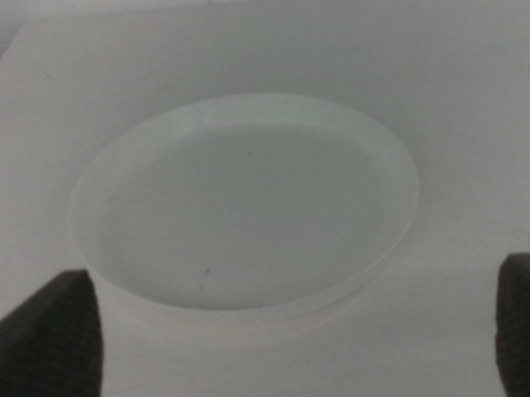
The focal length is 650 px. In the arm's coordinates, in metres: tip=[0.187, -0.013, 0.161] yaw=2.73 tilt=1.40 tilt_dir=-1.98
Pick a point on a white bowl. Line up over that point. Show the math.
White bowl: pixel (239, 208)
Going straight down, the gripper lands: below the image
Offset right in the image ≈ -0.035 m
Offset up in the image ≈ 0.204 m
Image right, in the arm's axes = (cos(yaw), sin(yaw)) = (cos(2.73), sin(2.73)) = (-0.916, 0.400)
Image up, in the arm's axes = (-sin(yaw), cos(yaw)) = (-0.400, -0.916)
Move = offset right * image right + offset up * image up = -0.035 * (-0.916, 0.400) + 0.204 * (-0.400, -0.916) = (-0.050, -0.201) m
Target = tip + move = (0.187, -0.013) + (-0.050, -0.201) = (0.137, -0.214) m
Length of the move = sqrt((-0.050)^2 + (-0.201)^2) = 0.207 m
Lined up already (within 0.02 m)? 0.207 >= 0.02, so no
